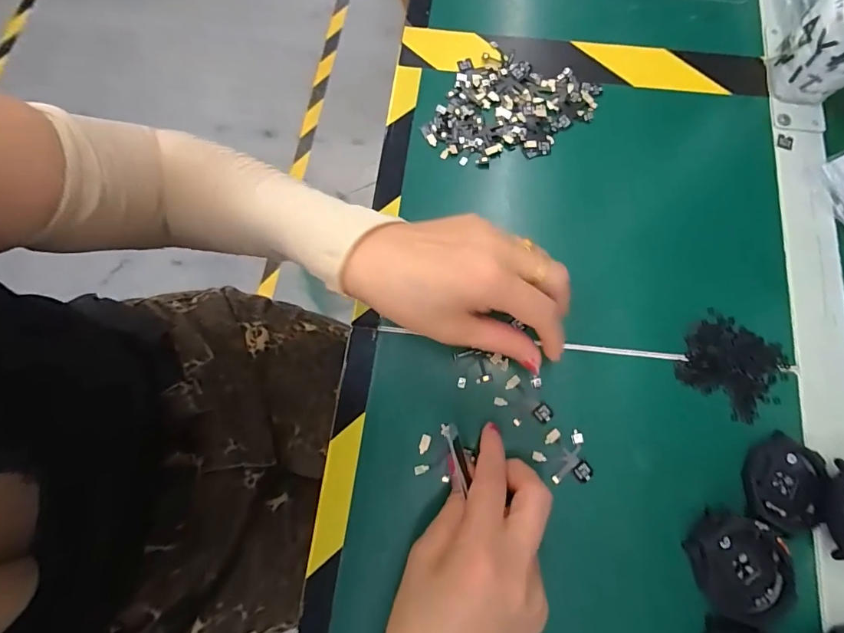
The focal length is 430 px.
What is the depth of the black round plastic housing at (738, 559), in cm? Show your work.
Edges: (738, 514), (738, 621)
Physical span: about 6.2 cm
Span in the image = 621 - 514 = 107 px
Distance from the camera = focal length * physical span / span in the image = 430 * 6.2 / 107 = 24.9 cm
